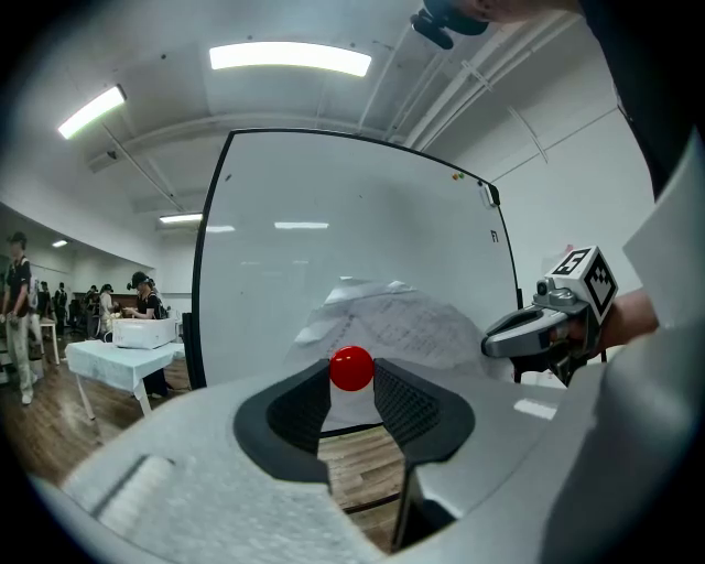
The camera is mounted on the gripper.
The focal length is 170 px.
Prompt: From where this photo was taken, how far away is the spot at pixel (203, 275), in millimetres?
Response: 310 mm, roughly.

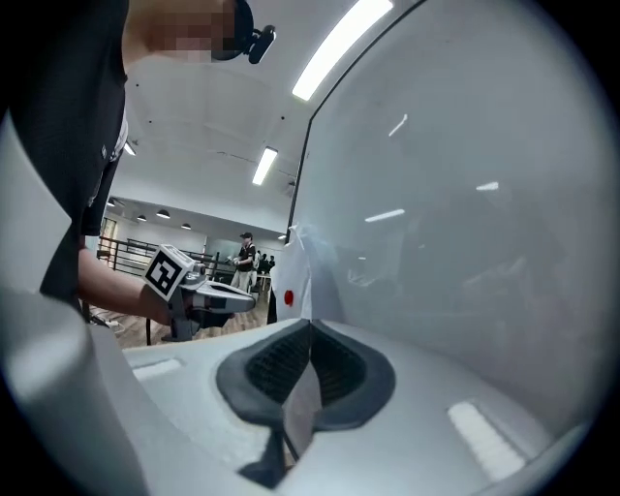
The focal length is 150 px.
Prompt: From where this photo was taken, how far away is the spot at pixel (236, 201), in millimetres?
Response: 3710 mm, roughly.

